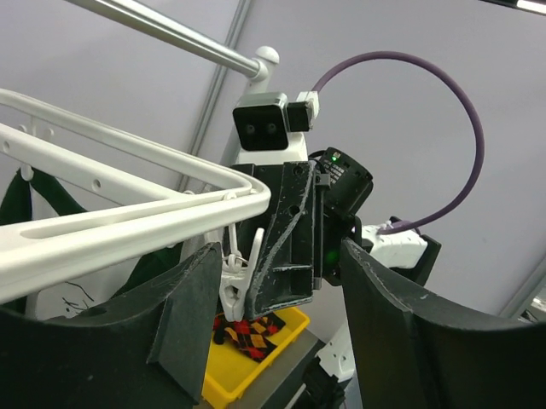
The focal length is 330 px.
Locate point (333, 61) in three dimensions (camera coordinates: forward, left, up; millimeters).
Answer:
(930, -159, 402)

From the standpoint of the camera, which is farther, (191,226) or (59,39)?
(59,39)

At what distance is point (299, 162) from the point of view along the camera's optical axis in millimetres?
249

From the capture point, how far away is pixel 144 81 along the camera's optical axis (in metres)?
0.93

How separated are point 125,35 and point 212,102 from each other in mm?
364

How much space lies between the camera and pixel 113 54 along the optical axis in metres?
0.82

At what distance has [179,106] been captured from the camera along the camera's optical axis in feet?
3.51

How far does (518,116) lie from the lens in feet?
2.42

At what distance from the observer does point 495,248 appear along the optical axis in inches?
30.85

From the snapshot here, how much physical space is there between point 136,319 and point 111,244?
73 mm

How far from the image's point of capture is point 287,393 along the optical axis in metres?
0.73

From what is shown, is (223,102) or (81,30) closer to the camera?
(81,30)

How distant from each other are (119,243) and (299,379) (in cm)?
79.2

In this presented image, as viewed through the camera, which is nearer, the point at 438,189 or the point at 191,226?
the point at 191,226

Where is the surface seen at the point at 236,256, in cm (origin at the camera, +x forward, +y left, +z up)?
(20.1, 2.5, -3.1)

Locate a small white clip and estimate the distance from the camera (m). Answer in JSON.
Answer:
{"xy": [237, 285], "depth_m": 0.184}

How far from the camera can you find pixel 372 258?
4.65 inches

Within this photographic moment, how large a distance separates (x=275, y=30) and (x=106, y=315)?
1103 millimetres
